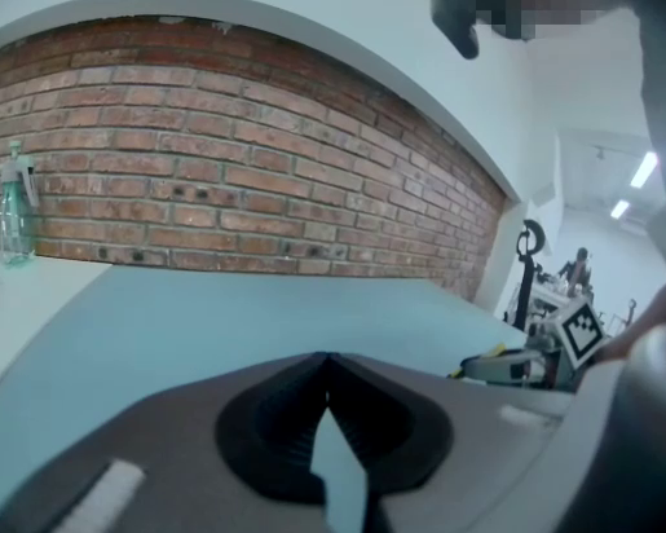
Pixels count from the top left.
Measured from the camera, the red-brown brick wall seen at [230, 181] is 429 millimeters away.
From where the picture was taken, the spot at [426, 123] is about 641 millimeters away.
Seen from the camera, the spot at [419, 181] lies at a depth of 722 millimeters.
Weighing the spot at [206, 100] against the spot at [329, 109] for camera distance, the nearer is the spot at [206, 100].
